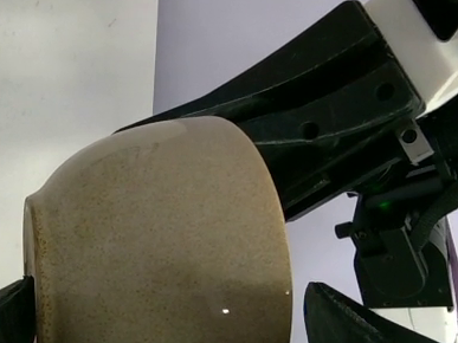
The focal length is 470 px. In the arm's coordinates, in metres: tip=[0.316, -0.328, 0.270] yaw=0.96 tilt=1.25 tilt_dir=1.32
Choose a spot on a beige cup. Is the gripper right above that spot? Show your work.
Beige cup: at (157, 260)
Going straight down, the gripper lands: left of the image
Gap right in the image ≈ -0.017 m, after correcting for the viewing angle (in raw pixels, the point is right of the landing spot)
Gap up in the image ≈ 0.023 m
Image right, in the arm's axes = (cos(yaw), sin(yaw)) = (cos(0.96), sin(0.96)) = (0.574, 0.819)
Image up, in the arm's axes = (-sin(yaw), cos(yaw)) = (-0.819, 0.574)
Move = gap right × image right + gap up × image up = -0.017 × (0.574, 0.819) + 0.023 × (-0.819, 0.574) = (-0.029, -0.001) m
Target = tip + move = (0.316, -0.328) + (-0.029, -0.001) = (0.287, -0.329) m
Distance to move = √((-0.029)² + (-0.001)²) = 0.029 m
Lined up (within 0.02 m)? 0.029 ≥ 0.02, so no
